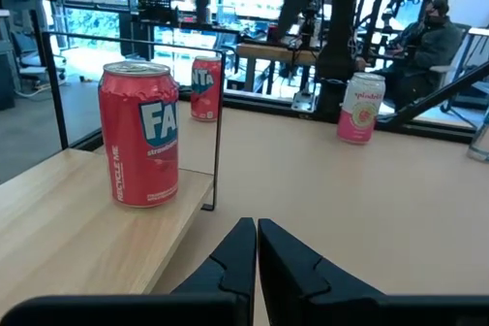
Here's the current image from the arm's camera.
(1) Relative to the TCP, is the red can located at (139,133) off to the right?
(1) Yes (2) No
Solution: 2
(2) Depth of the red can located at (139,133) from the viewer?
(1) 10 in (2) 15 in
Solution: 1
